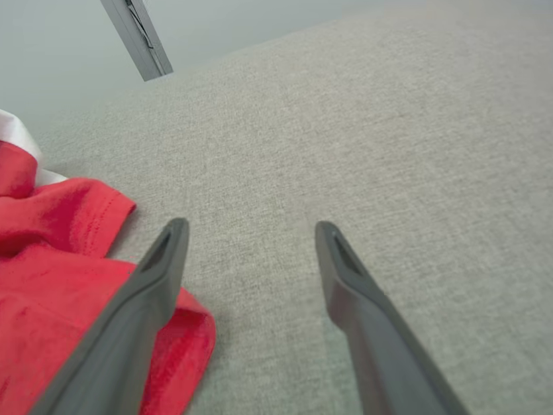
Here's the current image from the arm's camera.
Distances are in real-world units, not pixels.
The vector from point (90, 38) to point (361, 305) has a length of 0.674 m.
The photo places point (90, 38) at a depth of 0.551 m.
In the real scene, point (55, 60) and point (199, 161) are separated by 0.563 m, point to point.
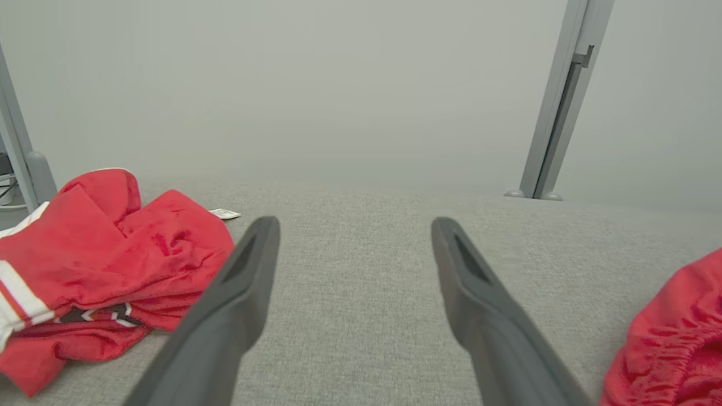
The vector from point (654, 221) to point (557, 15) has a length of 0.361 m.
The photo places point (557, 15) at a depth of 0.589 m.
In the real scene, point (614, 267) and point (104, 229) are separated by 0.386 m, point to point.
